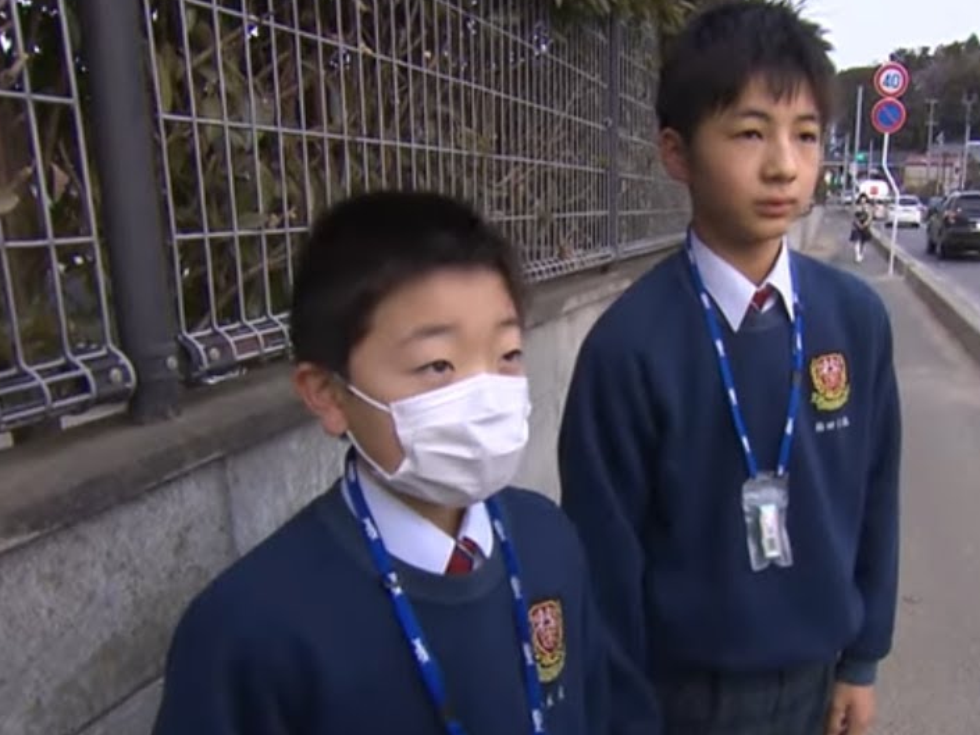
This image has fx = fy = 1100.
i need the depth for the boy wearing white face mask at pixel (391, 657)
95.5 cm
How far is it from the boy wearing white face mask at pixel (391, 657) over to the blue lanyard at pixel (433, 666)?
3.7 cm
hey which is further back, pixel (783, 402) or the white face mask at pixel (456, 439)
Pixel (783, 402)
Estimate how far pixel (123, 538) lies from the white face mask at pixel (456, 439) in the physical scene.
47.4 cm
